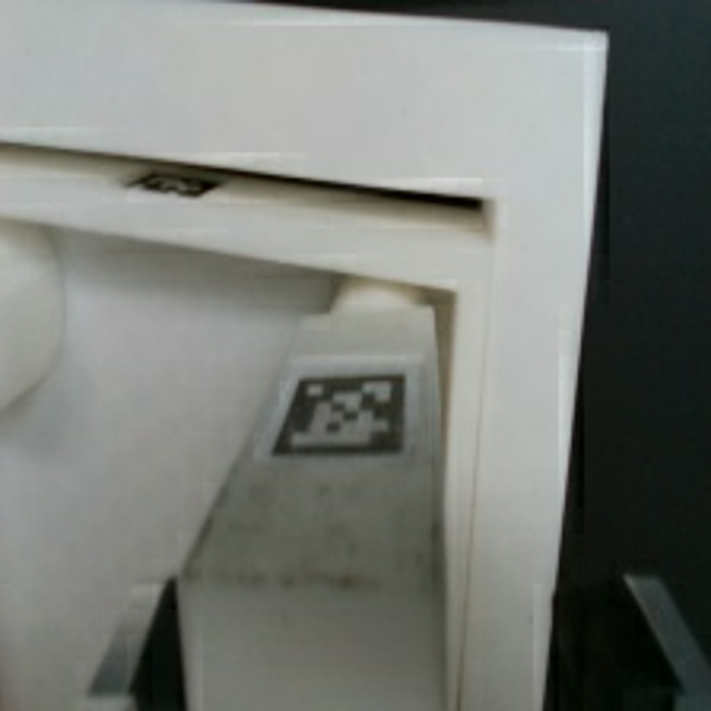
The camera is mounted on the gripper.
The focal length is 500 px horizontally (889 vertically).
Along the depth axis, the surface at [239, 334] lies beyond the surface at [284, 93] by 0.038 metres.
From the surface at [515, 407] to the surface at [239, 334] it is 0.080 metres.
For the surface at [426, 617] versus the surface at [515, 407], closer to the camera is the surface at [426, 617].
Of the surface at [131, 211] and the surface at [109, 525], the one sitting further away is the surface at [109, 525].
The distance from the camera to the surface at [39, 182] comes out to 0.123 metres.
